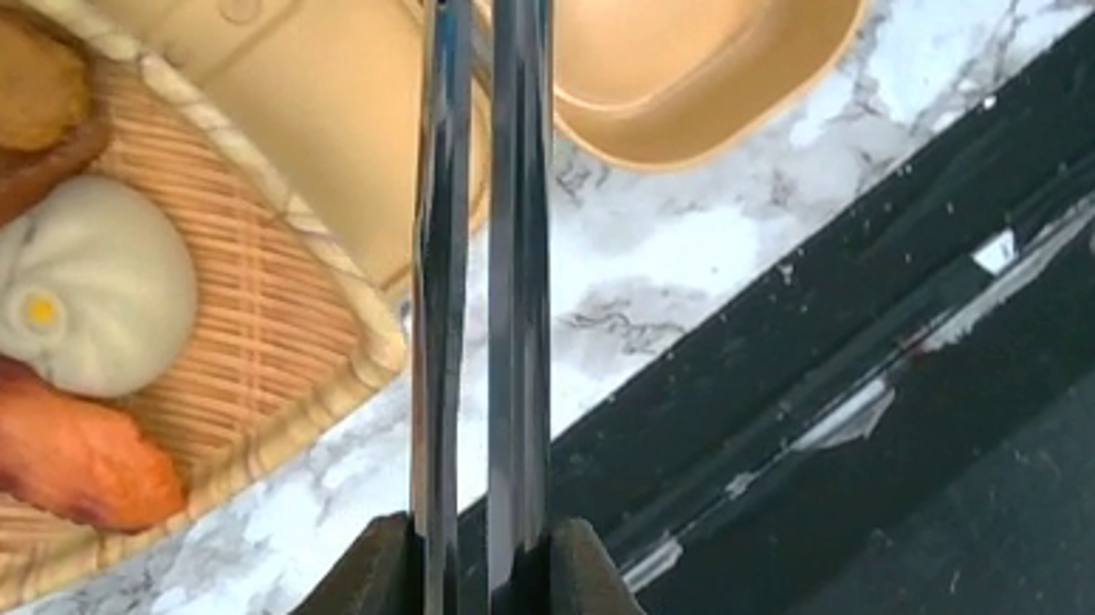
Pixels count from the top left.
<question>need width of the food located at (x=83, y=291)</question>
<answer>Just about 5 cm.</answer>
